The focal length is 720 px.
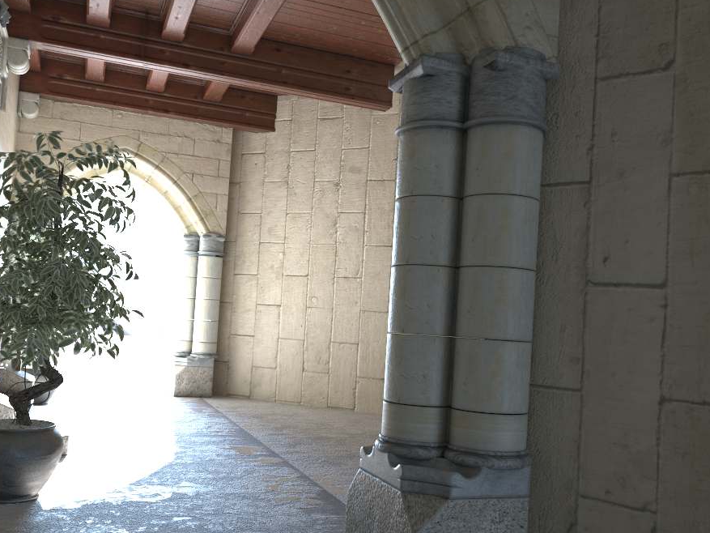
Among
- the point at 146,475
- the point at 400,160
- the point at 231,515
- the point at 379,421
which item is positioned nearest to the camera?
the point at 400,160

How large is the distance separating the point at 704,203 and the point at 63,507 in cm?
270

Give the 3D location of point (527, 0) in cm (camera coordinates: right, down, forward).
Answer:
(56, -87, 239)

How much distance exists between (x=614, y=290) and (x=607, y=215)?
0.79 ft

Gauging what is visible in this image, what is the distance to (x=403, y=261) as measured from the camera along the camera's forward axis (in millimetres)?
2416

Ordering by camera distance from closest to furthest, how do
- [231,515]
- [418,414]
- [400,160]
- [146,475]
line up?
[418,414], [400,160], [231,515], [146,475]

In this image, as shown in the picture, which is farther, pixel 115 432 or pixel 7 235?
pixel 115 432

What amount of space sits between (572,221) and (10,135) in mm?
5851

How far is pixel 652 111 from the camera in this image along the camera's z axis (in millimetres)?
2264

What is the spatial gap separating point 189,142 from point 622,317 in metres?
6.27

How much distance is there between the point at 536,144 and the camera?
2.35 m

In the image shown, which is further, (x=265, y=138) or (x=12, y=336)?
(x=265, y=138)

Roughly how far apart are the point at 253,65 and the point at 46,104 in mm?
2376

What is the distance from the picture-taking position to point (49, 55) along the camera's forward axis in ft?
23.5

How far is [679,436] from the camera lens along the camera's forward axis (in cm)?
209

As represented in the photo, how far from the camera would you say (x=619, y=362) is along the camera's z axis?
88.0 inches

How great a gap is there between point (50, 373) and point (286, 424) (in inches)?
119

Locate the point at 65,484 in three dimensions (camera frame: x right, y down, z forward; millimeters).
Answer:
(-1383, 1043, 3372)

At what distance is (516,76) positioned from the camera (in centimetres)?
233

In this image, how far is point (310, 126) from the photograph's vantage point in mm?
7793

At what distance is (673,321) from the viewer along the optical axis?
215 centimetres

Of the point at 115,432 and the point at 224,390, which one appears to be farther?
the point at 224,390

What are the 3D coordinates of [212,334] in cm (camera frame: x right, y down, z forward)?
(-154, 74, 770)
